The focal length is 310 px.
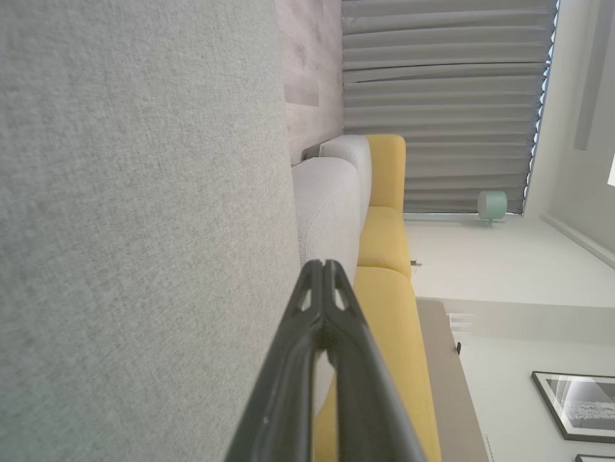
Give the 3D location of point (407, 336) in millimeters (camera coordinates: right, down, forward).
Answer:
(390, 413, 1193)

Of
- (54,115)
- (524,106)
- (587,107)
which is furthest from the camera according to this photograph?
(524,106)

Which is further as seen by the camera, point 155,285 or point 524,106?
point 524,106

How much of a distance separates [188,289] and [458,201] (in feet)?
12.564

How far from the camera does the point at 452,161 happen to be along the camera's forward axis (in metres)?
3.405

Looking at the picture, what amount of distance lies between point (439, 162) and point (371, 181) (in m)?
1.142

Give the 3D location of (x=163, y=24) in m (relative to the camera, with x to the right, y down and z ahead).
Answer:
(-0.072, -0.103, 0.160)

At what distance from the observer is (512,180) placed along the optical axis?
3.343 meters

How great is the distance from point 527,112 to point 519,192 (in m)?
0.831

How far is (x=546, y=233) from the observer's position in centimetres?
288.4

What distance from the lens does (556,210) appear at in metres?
3.168

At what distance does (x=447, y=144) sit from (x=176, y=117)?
144.50 inches

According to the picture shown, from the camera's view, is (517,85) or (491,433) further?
(517,85)

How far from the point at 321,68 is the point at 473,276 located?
185.8 centimetres

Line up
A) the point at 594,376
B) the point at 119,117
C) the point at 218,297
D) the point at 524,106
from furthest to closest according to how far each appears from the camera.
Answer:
the point at 524,106, the point at 594,376, the point at 218,297, the point at 119,117

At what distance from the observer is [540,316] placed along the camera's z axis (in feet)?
6.005

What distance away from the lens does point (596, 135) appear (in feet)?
8.591

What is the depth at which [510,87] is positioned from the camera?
10.024ft

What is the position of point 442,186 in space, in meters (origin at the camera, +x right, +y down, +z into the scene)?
(1.532, -0.507, 3.516)

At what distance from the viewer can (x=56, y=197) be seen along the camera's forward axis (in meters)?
0.108

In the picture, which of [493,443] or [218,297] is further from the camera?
[493,443]

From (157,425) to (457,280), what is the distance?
2.317 metres

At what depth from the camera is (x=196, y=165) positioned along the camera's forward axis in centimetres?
18.4
